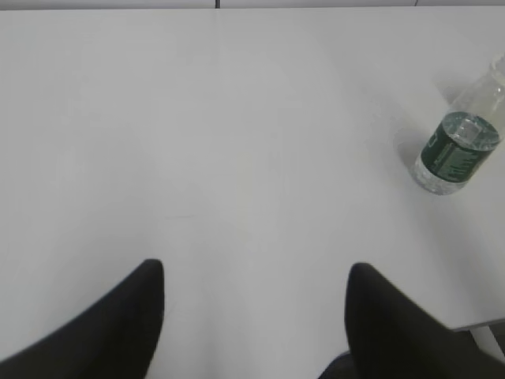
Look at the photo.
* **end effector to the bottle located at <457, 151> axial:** 27.2 cm
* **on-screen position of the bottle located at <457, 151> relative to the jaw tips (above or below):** Above
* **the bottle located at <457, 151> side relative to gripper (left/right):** Right
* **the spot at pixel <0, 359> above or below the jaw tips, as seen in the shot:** Below
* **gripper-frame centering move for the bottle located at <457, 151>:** Right 19.7 cm and down 3.8 cm
